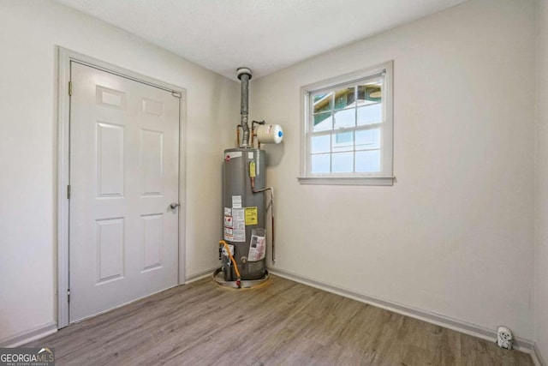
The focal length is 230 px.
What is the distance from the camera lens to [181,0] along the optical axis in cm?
184

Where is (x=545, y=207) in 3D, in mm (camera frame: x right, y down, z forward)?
(1684, 149, 1451)

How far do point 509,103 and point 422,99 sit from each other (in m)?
0.55

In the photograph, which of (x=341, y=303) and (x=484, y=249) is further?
(x=341, y=303)

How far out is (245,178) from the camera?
2.71 m

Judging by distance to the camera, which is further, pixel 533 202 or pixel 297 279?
pixel 297 279

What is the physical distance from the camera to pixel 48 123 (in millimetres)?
1803

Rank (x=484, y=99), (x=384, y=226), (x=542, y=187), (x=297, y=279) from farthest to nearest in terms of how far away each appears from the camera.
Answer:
(x=297, y=279)
(x=384, y=226)
(x=484, y=99)
(x=542, y=187)

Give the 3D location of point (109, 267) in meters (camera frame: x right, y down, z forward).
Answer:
(-1.51, 0.77, 2.13)

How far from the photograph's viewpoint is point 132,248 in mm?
2293

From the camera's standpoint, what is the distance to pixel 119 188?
2193 mm

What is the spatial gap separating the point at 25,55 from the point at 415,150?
3.14 meters

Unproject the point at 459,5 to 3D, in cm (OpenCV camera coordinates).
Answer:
(148, -141, 186)

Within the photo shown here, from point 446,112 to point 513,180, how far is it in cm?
68

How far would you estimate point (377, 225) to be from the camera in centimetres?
226

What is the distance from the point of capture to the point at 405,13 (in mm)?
1974

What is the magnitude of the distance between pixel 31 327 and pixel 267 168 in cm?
254

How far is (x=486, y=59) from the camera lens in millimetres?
1766

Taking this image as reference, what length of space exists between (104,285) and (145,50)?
2.30m

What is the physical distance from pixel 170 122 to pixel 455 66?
2712 millimetres

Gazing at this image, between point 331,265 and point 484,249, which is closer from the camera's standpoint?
point 484,249

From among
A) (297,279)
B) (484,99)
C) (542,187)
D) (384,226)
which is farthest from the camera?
(297,279)

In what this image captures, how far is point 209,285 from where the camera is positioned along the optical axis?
2666 mm
